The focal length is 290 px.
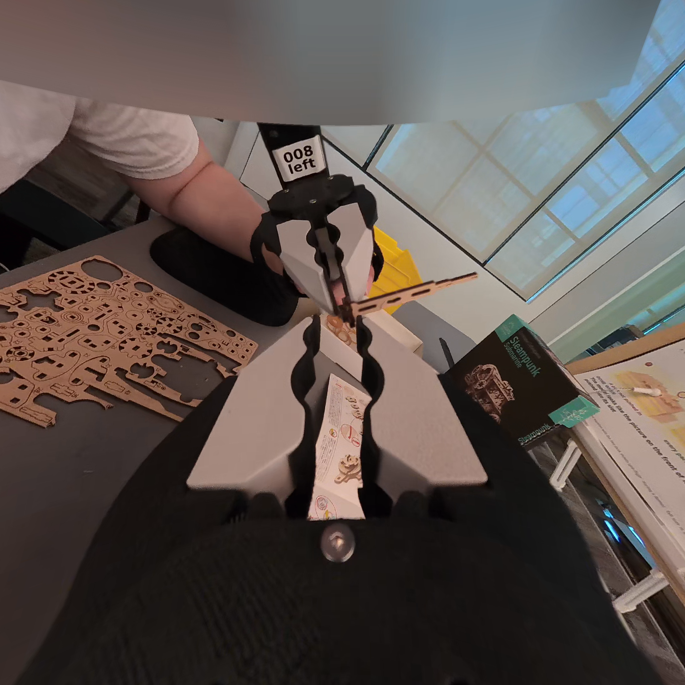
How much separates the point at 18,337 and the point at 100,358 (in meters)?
0.05

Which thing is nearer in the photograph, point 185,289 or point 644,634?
point 185,289

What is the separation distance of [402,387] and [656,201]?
391.3cm

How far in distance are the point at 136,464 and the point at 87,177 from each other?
6.857ft

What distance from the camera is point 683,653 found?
1611mm

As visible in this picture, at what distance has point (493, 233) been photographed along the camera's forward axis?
2.85 metres

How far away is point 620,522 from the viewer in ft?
7.34

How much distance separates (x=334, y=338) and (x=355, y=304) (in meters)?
0.23

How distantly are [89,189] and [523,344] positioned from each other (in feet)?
6.78

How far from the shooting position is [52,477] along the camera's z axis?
0.543 feet

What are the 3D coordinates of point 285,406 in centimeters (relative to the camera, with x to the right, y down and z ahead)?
(-1.6, 1.8, 8.3)

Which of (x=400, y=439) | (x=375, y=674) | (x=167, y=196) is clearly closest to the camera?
(x=375, y=674)

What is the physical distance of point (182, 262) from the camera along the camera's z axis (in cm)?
33.5

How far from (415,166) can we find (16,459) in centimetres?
301.4

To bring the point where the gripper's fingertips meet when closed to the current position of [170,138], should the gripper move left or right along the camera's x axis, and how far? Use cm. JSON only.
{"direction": "left", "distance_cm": 18.1}

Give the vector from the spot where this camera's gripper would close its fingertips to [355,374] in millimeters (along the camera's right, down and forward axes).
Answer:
(19, 57, 241)

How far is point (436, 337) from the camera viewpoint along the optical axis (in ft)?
2.31

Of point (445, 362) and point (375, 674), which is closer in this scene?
point (375, 674)

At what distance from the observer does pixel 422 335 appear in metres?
0.66

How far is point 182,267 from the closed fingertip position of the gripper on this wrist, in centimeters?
26.6

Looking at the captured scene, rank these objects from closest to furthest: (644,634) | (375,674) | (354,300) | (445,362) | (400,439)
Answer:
(375,674) → (400,439) → (354,300) → (445,362) → (644,634)

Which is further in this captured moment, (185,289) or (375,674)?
(185,289)

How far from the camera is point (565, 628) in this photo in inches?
1.61

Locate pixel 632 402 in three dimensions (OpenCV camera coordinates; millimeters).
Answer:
(354, 74, 351)

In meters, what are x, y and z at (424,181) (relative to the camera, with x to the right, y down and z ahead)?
(0.749, -1.463, 2.617)

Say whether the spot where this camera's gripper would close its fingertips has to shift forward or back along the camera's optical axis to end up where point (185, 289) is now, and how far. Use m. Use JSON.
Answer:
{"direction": "forward", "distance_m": 0.177}

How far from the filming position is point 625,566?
1959 mm
